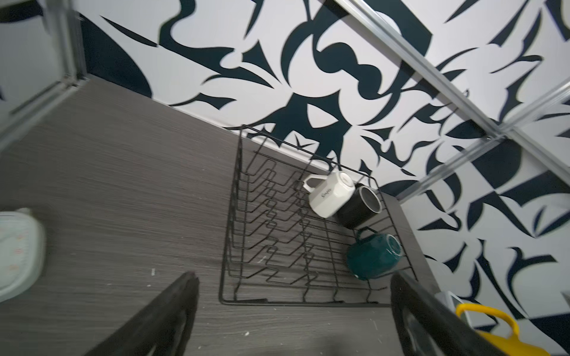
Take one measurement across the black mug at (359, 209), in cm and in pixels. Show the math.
Physical size ≈ 12.5 cm
Opposite edges: (347, 228), (373, 191)
Size in pixels = √((373 − 347)² + (228 − 191)²) = 45 px
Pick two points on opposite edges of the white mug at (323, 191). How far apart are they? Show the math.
Physical size ≈ 12.4 cm
Opposite edges: (309, 205), (344, 172)
Size in pixels = √((344 − 309)² + (205 − 172)²) = 48 px
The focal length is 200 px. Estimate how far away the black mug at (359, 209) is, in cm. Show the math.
Distance = focal length × physical size ÷ size in pixels = 200 × 12.5 ÷ 45 = 55.6 cm
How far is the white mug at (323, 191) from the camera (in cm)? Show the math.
Distance = focal length × physical size ÷ size in pixels = 200 × 12.4 ÷ 48 = 51.7 cm
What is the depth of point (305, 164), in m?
0.698
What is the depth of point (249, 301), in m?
0.359
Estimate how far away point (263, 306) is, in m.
0.368
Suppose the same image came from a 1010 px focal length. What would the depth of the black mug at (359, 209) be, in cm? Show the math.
Distance = focal length × physical size ÷ size in pixels = 1010 × 12.5 ÷ 45 = 280.6 cm
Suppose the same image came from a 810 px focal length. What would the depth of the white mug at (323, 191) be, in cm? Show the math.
Distance = focal length × physical size ÷ size in pixels = 810 × 12.4 ÷ 48 = 209.2 cm
